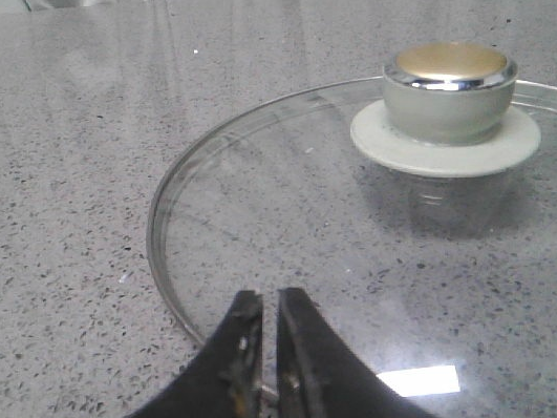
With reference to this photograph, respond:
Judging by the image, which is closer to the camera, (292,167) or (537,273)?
(537,273)

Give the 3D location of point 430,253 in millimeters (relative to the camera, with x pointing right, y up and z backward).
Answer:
(59, -17, -202)

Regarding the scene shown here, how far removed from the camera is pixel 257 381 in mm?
74

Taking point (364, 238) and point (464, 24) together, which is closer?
point (364, 238)

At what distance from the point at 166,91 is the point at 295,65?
0.322 feet

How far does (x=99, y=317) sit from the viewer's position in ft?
0.612

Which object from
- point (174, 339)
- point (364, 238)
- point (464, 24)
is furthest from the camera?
point (464, 24)

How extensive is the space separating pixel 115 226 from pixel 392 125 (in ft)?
0.424

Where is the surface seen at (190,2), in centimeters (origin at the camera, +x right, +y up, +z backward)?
(-9.8, 22.9, -57.3)

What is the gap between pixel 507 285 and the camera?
0.186 m

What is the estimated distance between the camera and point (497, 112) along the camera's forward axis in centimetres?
19.2

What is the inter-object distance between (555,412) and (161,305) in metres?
0.129

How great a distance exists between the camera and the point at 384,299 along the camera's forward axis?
0.184m

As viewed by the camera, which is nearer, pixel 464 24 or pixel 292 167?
pixel 292 167

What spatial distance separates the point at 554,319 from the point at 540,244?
39 millimetres

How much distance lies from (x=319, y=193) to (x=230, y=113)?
109 millimetres

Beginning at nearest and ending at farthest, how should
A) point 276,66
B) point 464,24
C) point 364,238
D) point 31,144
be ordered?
point 364,238
point 31,144
point 276,66
point 464,24

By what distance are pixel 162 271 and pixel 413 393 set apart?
0.103 m

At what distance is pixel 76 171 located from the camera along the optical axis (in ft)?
0.907

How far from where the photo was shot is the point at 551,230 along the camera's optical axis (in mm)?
208

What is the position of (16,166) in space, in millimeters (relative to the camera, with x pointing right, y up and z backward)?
(-146, 24, -287)

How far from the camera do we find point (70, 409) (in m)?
0.156

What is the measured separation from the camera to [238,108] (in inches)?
13.04
